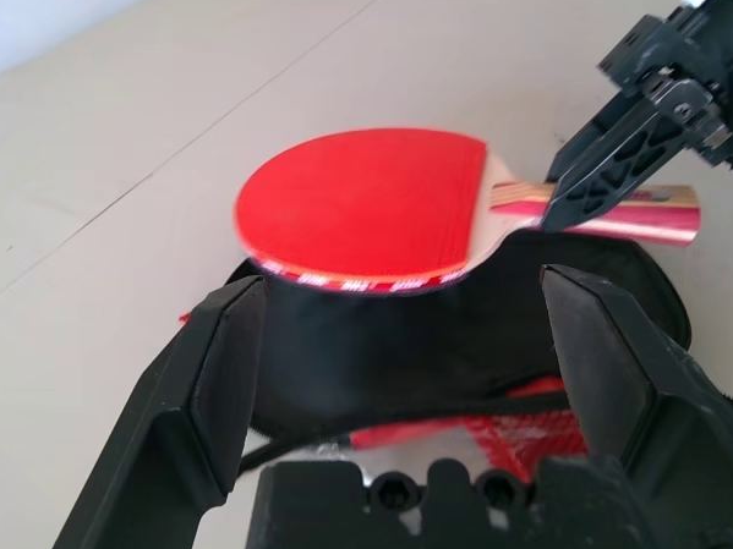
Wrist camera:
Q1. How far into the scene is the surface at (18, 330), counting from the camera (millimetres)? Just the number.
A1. 369

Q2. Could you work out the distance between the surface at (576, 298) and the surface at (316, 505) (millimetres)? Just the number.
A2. 70

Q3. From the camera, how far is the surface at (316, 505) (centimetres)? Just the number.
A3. 6.1

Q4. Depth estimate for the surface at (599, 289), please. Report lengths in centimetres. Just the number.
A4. 9.8

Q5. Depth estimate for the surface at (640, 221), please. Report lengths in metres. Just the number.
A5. 0.261

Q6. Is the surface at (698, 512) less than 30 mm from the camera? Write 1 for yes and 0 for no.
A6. 0

